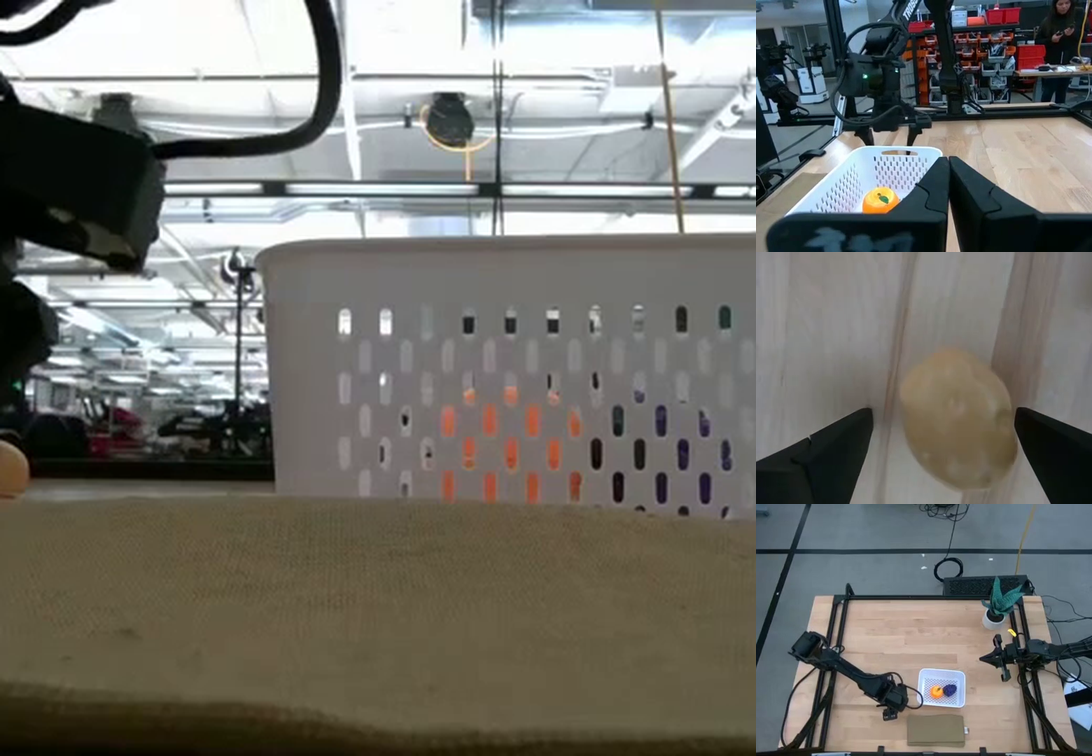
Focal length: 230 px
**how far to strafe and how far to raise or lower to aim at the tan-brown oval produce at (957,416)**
right: 0.3 centimeters; up: 1.2 centimeters

